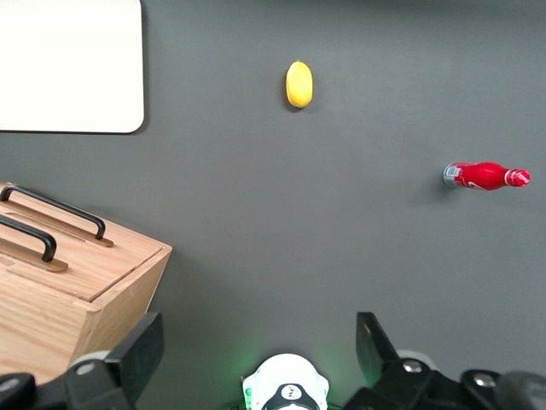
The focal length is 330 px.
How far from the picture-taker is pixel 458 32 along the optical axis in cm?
65.4

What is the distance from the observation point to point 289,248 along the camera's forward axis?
0.68 metres

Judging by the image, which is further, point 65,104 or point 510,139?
point 510,139

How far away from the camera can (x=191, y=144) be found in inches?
25.27

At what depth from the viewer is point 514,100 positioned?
0.68 meters

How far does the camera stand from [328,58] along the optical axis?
641mm

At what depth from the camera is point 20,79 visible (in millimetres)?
603

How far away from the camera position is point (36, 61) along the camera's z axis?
60.2 centimetres

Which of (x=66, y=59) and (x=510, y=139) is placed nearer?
(x=66, y=59)

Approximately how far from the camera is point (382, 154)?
26.44 inches

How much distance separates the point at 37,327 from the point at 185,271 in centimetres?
33.4

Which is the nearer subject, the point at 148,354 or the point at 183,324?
the point at 148,354

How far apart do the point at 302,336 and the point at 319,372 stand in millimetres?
96

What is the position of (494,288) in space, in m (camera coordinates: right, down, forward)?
(0.484, 0.185, 0.725)

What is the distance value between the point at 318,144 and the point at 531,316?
62.7cm

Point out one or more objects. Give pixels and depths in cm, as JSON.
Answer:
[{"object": "wooden two-drawer cabinet", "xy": [69, 282], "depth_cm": 37.4}, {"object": "yellow lemon", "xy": [299, 83], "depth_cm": 60.1}, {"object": "coke bottle", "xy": [486, 177], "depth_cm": 56.0}, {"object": "cream-white tray", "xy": [69, 65], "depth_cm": 60.7}]

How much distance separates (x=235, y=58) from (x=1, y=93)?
437 mm

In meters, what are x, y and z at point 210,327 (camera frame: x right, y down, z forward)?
(-0.140, 0.256, 0.688)
